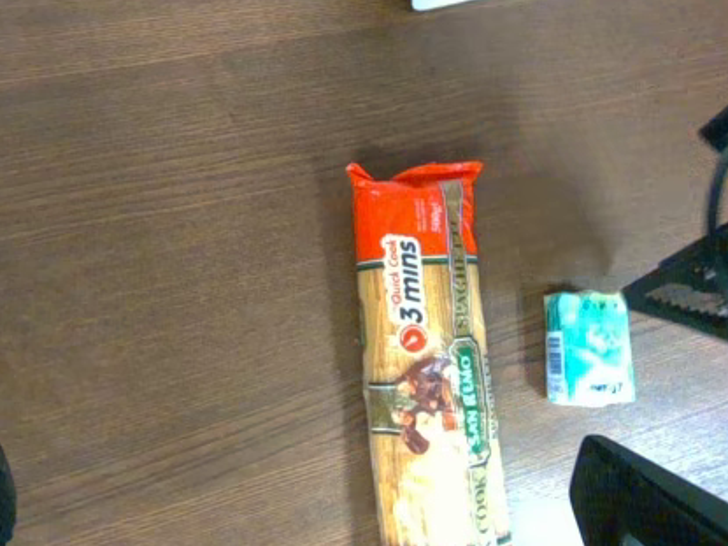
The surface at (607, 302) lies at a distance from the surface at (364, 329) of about 168 millimeters.
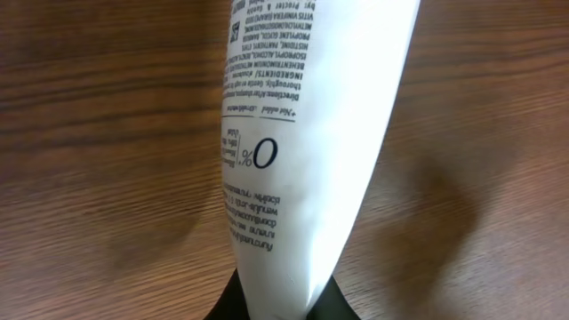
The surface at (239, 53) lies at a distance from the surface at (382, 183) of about 135 millimeters.
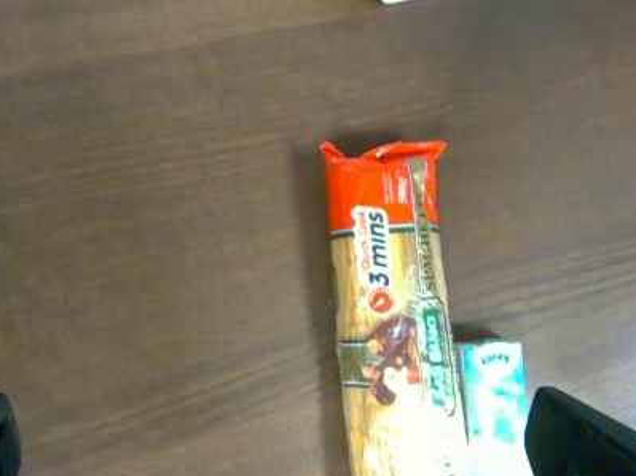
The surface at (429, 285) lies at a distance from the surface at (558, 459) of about 284 millimeters.
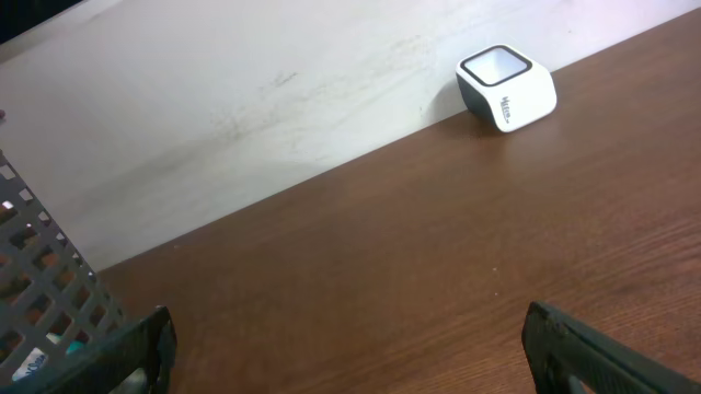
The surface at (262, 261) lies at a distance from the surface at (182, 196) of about 265 millimeters.
